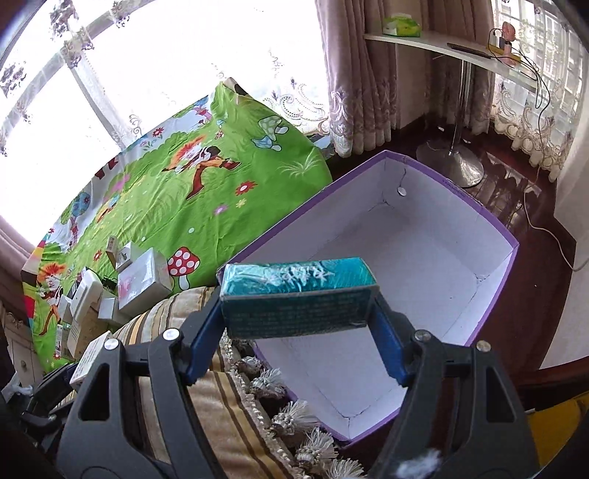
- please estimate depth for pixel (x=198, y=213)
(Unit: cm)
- The camera is 34.4 cm from pixel (x=198, y=213).
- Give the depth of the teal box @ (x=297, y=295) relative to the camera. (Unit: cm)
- I'd estimate 9.1 cm.
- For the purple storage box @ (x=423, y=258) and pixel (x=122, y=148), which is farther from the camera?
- Pixel (x=122, y=148).
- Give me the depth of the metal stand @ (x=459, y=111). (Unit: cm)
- Looks like 77.9 cm.
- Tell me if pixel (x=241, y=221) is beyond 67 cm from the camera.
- no
